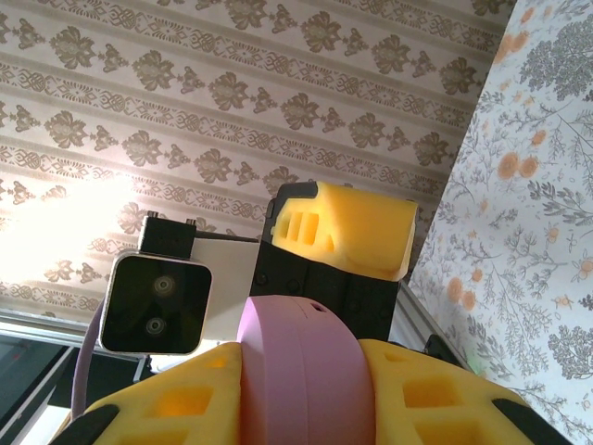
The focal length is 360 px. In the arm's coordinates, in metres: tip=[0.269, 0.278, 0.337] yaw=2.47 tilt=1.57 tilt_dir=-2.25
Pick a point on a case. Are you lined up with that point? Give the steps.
Case: pixel (301, 371)
Spot straight below the gripper: (303, 360)
Gap right in the image ≈ 0.014 m
Gap up in the image ≈ -0.017 m
Image right, in the arm's axes = (cos(yaw), sin(yaw)) = (cos(2.47), sin(2.47)) = (-0.783, 0.622)
Image up, in the arm's axes = (-sin(yaw), cos(yaw)) = (-0.622, -0.783)
Move = gap right · image right + gap up · image up = 0.014 · (-0.783, 0.622) + (-0.017) · (-0.622, -0.783) = (0.000, 0.022) m
New position = tip + move = (0.269, 0.278) + (0.000, 0.022) = (0.269, 0.300) m
Length of the move = √(0.000² + 0.022²) = 0.022 m
Lined up (within 0.02 m)? 0.022 ≥ 0.02, so no
